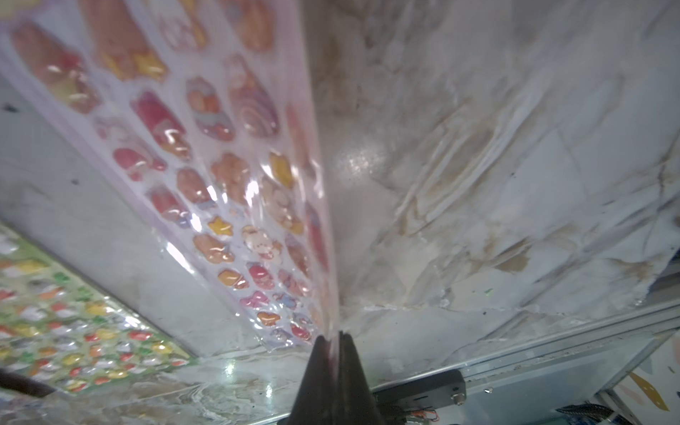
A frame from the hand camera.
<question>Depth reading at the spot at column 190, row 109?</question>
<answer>7.0 cm</answer>
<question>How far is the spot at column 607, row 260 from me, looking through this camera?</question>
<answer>15.4 cm</answer>
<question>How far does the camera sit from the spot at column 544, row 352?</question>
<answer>23.6 cm</answer>
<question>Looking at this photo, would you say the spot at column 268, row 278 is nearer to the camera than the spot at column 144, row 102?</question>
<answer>no</answer>
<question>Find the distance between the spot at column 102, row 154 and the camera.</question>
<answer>7.5 cm</answer>
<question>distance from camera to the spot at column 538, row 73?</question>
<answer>8.0 cm</answer>
